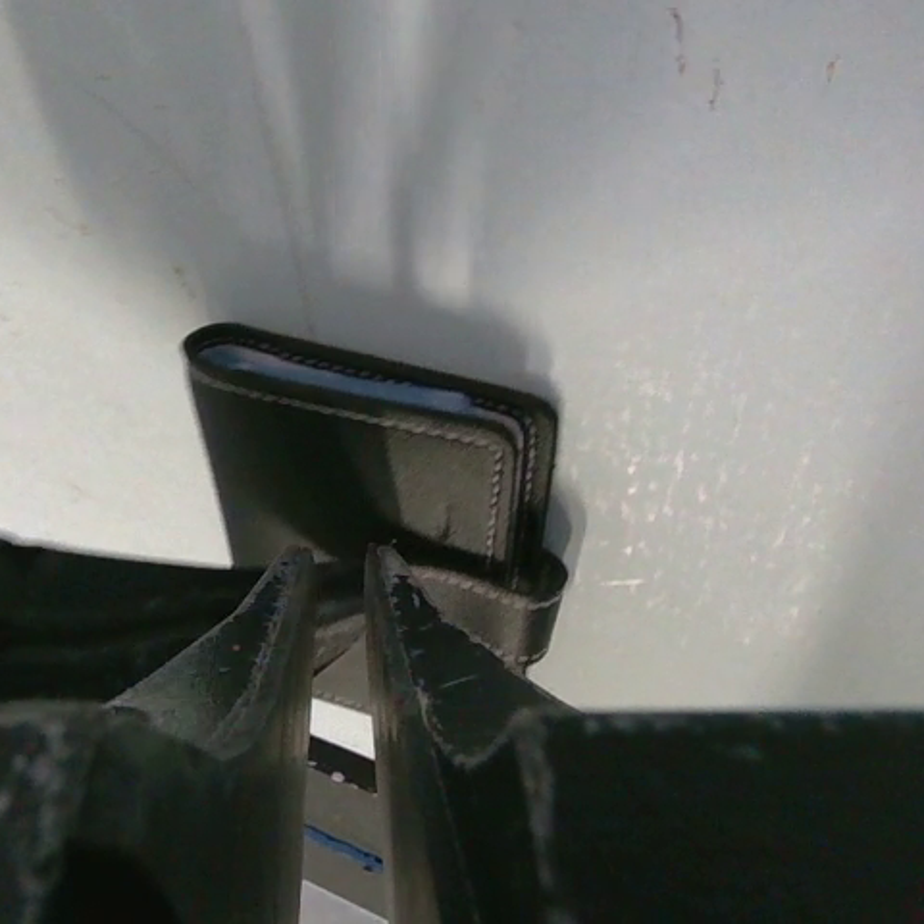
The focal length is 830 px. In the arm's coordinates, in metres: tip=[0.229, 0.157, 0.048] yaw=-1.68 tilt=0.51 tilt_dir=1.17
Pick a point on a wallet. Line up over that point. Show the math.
Wallet: at (372, 451)
Spot straight below the gripper: (402, 472)
Gap right in the picture ≈ -0.006 m
Gap up in the picture ≈ 0.003 m
Picture right, in the arm's axes = (cos(yaw), sin(yaw)) = (cos(-1.68), sin(-1.68)) = (-0.109, -0.994)
Picture up, in the arm's axes = (-sin(yaw), cos(yaw)) = (0.994, -0.109)
Move = gap right · picture right + gap up · picture up = -0.006 · (-0.109, -0.994) + 0.003 · (0.994, -0.109) = (0.004, 0.006) m
Target = tip + move = (0.229, 0.157) + (0.004, 0.006) = (0.233, 0.163) m
Length of the move = √(0.004² + 0.006²) = 0.007 m
Lined up before moving (within 0.02 m)? 0.007 < 0.02, so yes
